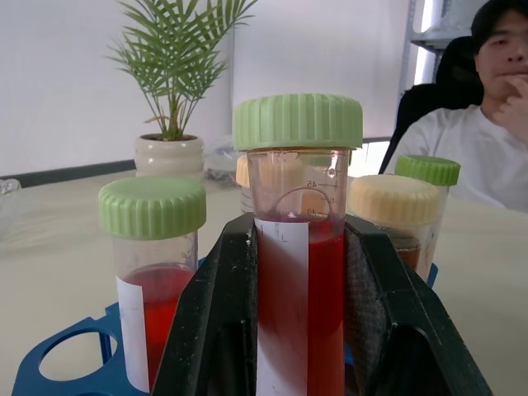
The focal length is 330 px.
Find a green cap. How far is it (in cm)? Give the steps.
Position in the image: (149, 208)
Edge pixels: (99, 208), (205, 208)
Apparent span = 205 - 99 = 106 px
Real span: about 3.4 cm
Distance = focal length * real span / apparent span = 330 * 3.4 / 106 = 10.6 cm
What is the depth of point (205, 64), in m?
0.45
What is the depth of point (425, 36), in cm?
126.9
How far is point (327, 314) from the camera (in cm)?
8.0
